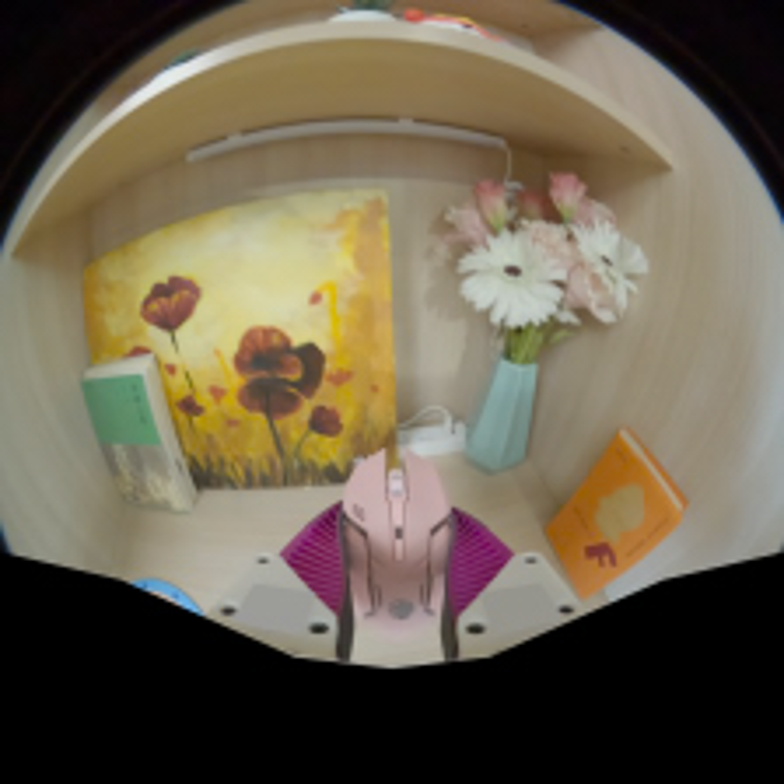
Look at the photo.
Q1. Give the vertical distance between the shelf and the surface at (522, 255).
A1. Its height is 13.2 inches.

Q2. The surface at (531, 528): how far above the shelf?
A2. It's 0.0 inches up.

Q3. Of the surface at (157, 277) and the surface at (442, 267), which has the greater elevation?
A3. The surface at (157, 277) is higher.

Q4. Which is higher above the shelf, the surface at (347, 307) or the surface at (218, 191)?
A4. It's the surface at (218, 191).

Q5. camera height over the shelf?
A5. It's 14.9 inches up.

